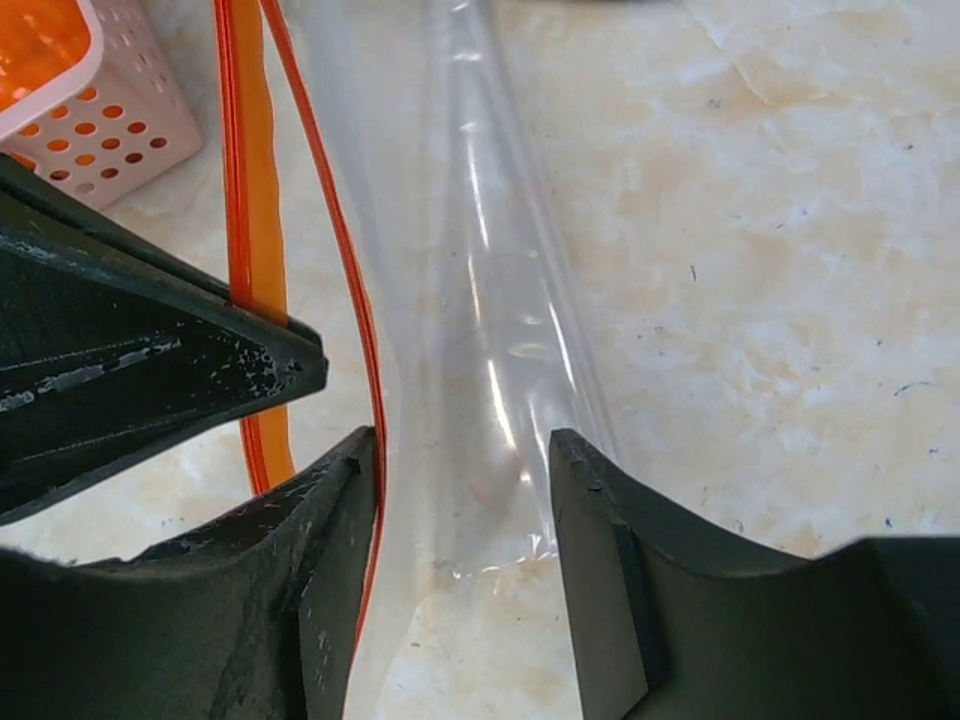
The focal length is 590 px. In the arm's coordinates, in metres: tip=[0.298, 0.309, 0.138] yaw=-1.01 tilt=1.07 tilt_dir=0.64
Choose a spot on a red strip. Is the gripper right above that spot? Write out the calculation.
Red strip: pixel (332, 198)
Spot straight below the gripper: (506, 461)
Gap right in the picture ≈ -0.086 m
Gap up in the picture ≈ 0.130 m
Picture right, in the arm's axes = (cos(yaw), sin(yaw)) = (cos(-1.01), sin(-1.01)) = (0.532, -0.847)
Picture up, in the arm's axes = (-sin(yaw), cos(yaw)) = (0.847, 0.532)
Move = gap right × picture right + gap up × picture up = -0.086 × (0.532, -0.847) + 0.130 × (0.847, 0.532) = (0.064, 0.142) m
Goal = tip + move = (0.298, 0.309) + (0.064, 0.142) = (0.362, 0.451) m
Distance to move = √(0.064² + 0.142²) = 0.156 m
Lined up (within 0.02 m)? 0.156 ≥ 0.02, so no
